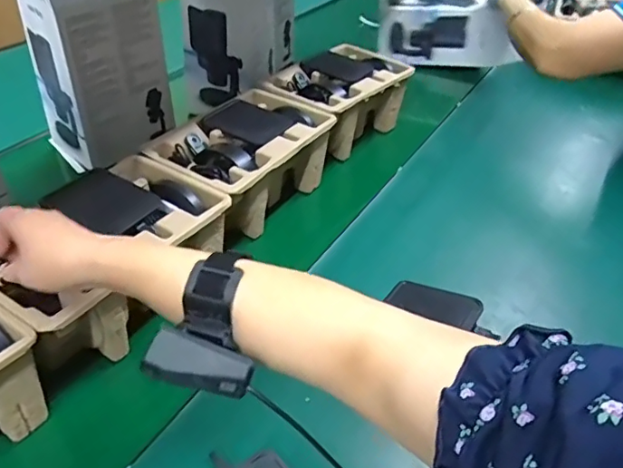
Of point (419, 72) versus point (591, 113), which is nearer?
point (591, 113)

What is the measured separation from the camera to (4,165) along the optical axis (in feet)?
2.541

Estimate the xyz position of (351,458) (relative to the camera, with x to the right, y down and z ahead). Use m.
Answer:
(0.033, 0.183, 0.435)

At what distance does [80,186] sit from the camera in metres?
0.572

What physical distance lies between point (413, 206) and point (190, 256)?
16.64 inches

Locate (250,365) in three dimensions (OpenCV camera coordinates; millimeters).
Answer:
(-41, 87, 354)

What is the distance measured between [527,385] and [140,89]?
68.7 cm

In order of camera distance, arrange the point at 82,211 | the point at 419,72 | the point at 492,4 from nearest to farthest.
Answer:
the point at 82,211
the point at 492,4
the point at 419,72

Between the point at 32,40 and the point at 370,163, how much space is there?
0.532 meters

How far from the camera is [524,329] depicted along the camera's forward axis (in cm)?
27.4

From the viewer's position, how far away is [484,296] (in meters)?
0.606

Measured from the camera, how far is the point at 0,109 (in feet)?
2.974

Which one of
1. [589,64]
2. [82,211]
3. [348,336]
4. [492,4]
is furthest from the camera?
[492,4]

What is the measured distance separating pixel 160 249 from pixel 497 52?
0.971 metres

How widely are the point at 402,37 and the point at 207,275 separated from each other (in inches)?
37.50

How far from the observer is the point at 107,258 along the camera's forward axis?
1.218ft

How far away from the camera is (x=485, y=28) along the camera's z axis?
3.647 feet

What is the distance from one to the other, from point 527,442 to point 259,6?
2.633 feet

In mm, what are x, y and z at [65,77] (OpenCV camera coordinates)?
(-318, -202, 690)

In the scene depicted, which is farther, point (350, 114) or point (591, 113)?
point (591, 113)

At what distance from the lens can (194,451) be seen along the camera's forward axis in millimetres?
445

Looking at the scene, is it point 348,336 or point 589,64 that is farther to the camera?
point 589,64

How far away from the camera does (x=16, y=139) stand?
36.20 inches
